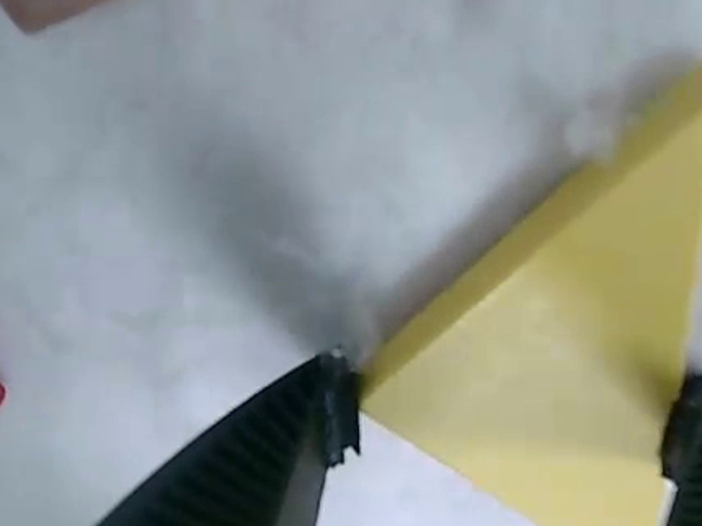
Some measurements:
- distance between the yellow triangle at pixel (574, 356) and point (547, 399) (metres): 0.009
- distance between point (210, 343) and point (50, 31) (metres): 0.053
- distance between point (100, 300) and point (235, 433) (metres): 0.036
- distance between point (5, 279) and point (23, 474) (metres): 0.052
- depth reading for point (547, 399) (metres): 0.113
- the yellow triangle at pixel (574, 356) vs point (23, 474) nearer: yellow triangle at pixel (574, 356)
